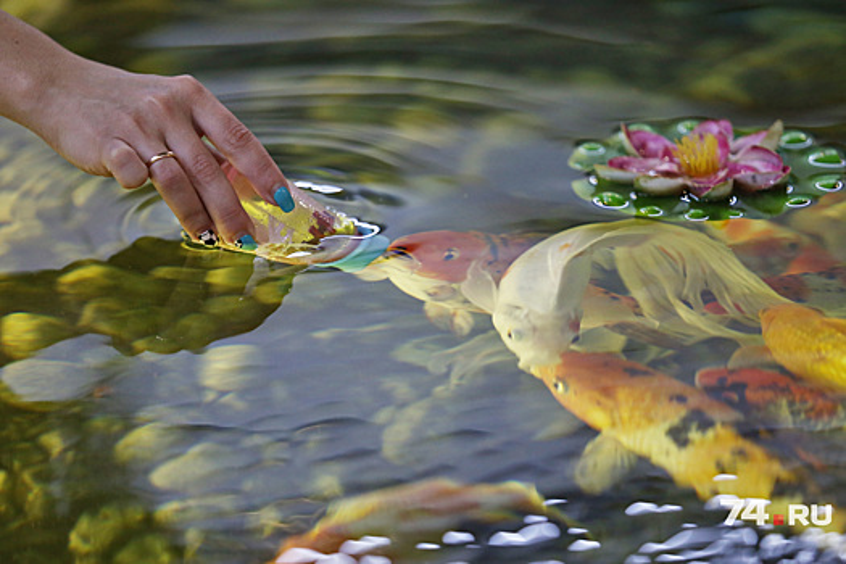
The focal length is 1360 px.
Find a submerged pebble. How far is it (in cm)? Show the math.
Pixel: (202, 468)
Endpoints: (150, 481), (257, 455)
Span in pixels = sqrt((257 - 150)**2 + (481 - 455)**2) = 110 px
Real span ~ 6.6 cm
Depth = focal length * real span / span in pixels = 1360 * 6.6 / 110 = 81.6 cm
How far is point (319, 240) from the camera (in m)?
1.002
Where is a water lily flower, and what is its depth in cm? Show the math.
Pixel: (698, 161)
Endpoints: (595, 166), (780, 158)
Span in pixels = sqrt((780 - 595)**2 + (166 - 158)**2) = 185 px
Real span ~ 14.7 cm
Depth = focal length * real span / span in pixels = 1360 * 14.7 / 185 = 108.1 cm
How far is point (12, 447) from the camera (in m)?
0.836
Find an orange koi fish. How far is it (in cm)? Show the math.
Pixel: (664, 426)
Endpoints: (539, 368), (796, 487)
Span in pixels = sqrt((796 - 539)**2 + (487 - 368)**2) = 283 px
Real span ~ 17.4 cm
Depth = focal length * real span / span in pixels = 1360 * 17.4 / 283 = 83.6 cm
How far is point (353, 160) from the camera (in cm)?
112.9
